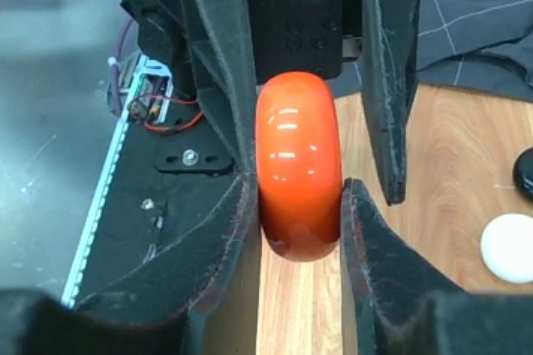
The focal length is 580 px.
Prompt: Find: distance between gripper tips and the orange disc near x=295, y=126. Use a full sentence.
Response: Right now, the orange disc near x=295, y=126 is 0.9in from the gripper tips.

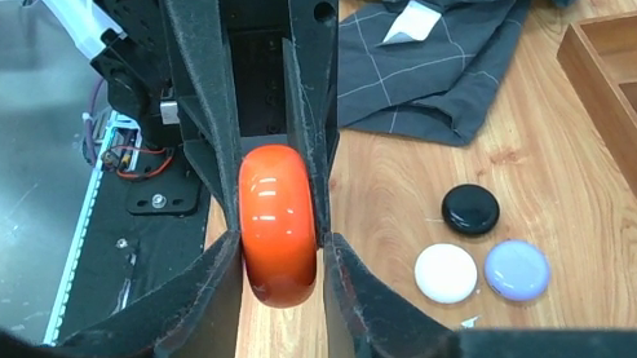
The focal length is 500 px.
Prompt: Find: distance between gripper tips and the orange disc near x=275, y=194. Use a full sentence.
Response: Right now, the orange disc near x=275, y=194 is 0.8in from the gripper tips.

